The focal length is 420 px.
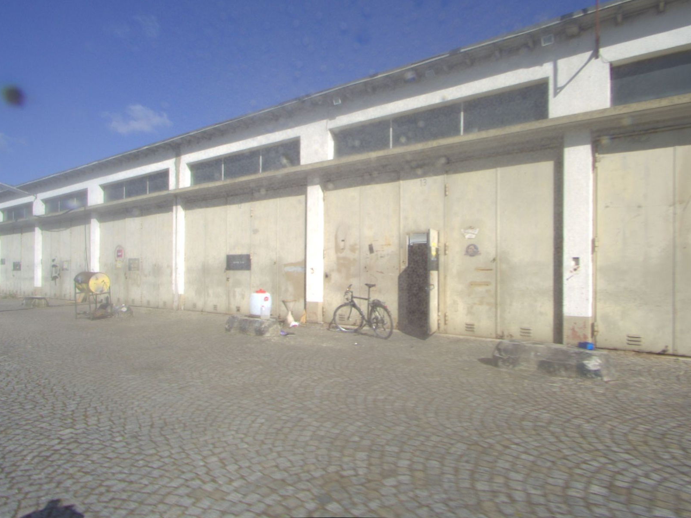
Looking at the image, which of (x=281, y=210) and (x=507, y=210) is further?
(x=281, y=210)

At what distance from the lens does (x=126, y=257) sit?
16597mm

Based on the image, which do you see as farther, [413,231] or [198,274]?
[198,274]

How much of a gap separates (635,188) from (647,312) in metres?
2.00

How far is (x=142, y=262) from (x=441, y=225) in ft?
39.1

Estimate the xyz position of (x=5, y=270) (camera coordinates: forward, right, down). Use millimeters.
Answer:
(24190, -19799, 674)

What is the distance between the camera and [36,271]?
69.8ft

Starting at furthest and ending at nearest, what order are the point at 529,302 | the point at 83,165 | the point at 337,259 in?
the point at 83,165 > the point at 337,259 > the point at 529,302

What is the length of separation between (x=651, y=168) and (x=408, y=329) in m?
5.27

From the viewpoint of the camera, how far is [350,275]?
1049cm

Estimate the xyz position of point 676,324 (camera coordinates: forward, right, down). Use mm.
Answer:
(6914, 5299, 1016)

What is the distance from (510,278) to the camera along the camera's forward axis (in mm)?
8350

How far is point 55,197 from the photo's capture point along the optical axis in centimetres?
2058

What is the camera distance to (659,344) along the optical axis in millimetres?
7016

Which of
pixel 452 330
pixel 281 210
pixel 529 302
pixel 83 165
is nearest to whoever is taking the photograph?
pixel 529 302

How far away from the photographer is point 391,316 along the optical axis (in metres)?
8.42

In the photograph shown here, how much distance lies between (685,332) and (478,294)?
10.8 feet

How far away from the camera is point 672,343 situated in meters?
6.92

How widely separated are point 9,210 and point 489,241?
2765 cm

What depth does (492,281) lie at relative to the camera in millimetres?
8549

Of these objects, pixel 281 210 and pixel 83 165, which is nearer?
pixel 281 210

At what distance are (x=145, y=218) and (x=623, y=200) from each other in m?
15.0

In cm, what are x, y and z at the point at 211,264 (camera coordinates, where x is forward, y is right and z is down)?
(1351, -429, 16)
